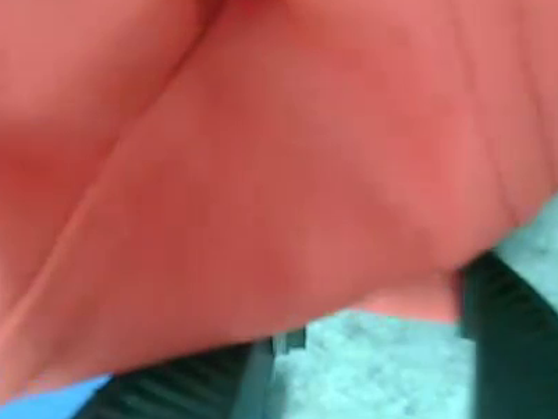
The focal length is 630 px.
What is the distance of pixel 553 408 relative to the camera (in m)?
0.083

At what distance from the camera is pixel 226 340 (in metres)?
0.099

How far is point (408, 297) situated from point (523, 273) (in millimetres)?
26

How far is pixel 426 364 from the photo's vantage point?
0.131 m

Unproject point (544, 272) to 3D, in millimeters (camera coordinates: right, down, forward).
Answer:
(52, 12, 120)

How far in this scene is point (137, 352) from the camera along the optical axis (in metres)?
0.097

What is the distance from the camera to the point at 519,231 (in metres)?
0.116

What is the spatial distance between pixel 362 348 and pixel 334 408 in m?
0.016

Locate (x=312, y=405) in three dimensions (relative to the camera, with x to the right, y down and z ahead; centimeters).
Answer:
(0.7, 4.2, 13.9)

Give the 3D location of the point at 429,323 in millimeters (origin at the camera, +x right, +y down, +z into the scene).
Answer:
(31, 23, 127)

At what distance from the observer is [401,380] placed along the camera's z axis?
13.3 centimetres

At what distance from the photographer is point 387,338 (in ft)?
0.426

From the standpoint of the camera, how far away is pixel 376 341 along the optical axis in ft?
0.428

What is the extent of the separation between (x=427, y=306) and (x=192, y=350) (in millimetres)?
43

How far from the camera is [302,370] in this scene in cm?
13.5
